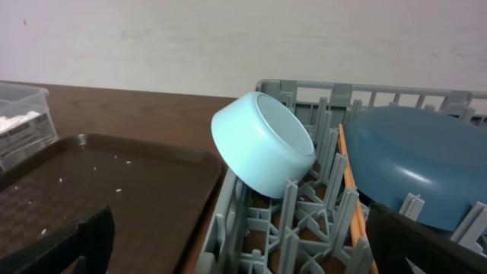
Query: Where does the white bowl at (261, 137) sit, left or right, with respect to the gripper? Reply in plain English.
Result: For alignment with the white bowl at (261, 137), the direction of travel is right.
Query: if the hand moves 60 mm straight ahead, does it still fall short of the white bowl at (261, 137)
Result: Yes
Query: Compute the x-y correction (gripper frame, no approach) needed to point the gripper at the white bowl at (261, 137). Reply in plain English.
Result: To center the white bowl at (261, 137) on the tool axis, the gripper moves 17 mm right and 21 mm down.
